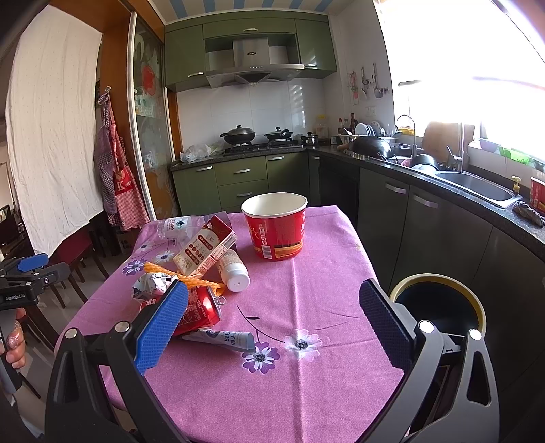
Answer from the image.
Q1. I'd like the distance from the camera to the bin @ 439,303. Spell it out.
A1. thirty-five centimetres

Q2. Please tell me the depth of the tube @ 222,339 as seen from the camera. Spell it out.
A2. twenty-three centimetres

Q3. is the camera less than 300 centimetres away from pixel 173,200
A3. yes

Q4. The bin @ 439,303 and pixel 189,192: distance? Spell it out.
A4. one hundred ninety-seven centimetres

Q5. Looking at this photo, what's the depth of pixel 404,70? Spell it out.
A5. one hundred two centimetres

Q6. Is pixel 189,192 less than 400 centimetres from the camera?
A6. yes

